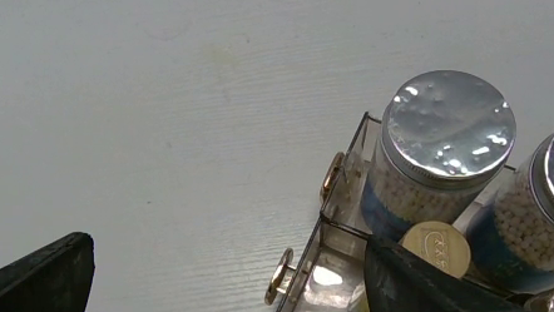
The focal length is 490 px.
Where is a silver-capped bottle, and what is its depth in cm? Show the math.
Location: (446, 142)
Edges: (378, 142), (496, 174)
Size in the image = sqrt((496 - 378)^2 + (174 - 142)^2) = 122 px
Real size: about 5.2 cm
Depth = focal length * real size / size in the image = 490 * 5.2 / 122 = 20.9 cm
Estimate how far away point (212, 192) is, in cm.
38.8
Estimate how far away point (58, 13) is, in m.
0.482
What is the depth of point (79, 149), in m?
0.418
